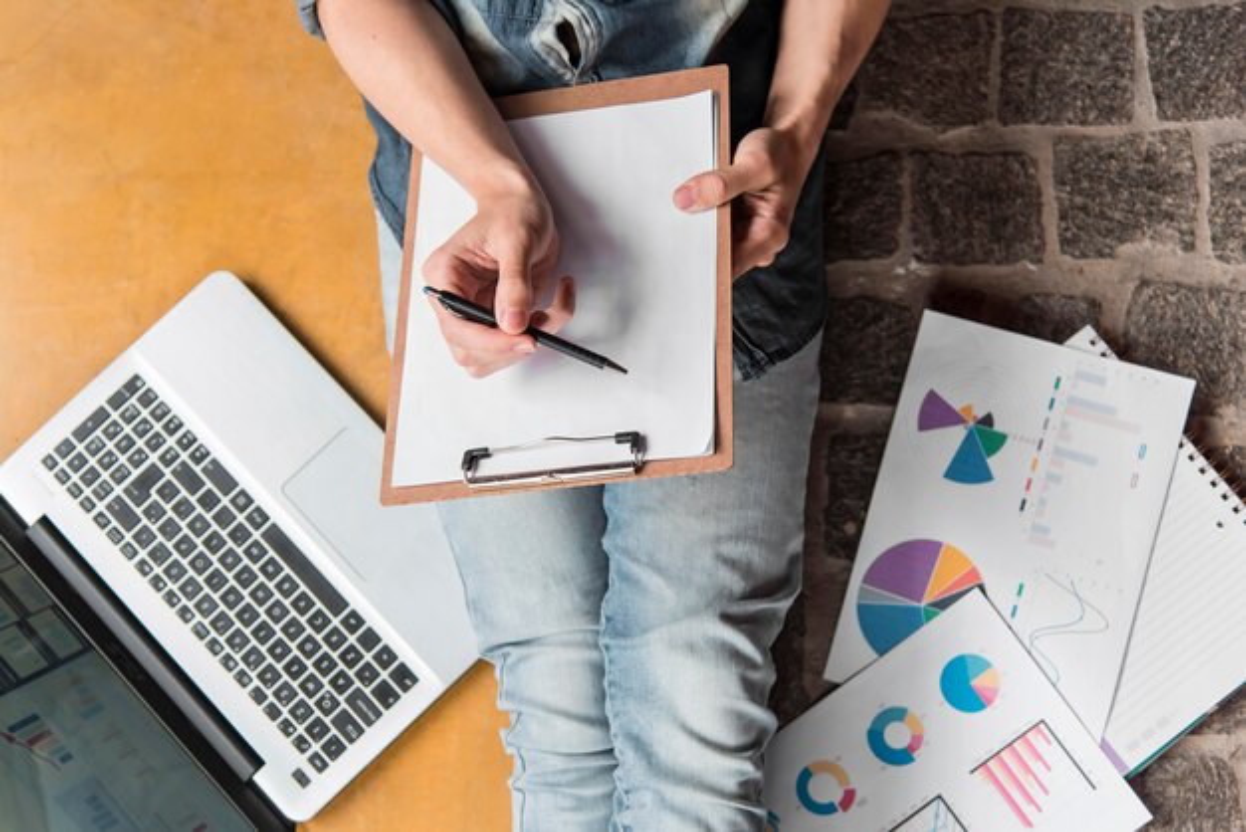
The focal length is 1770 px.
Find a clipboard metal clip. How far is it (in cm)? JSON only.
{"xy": [548, 474], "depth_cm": 112.5}
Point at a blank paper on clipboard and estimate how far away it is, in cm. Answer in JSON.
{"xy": [614, 299], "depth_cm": 114.4}
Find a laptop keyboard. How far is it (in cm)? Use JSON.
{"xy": [231, 576], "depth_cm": 136.1}
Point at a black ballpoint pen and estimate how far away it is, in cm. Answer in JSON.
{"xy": [536, 333], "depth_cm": 110.9}
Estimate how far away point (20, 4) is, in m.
1.49
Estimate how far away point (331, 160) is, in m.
1.48
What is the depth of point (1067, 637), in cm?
142.5
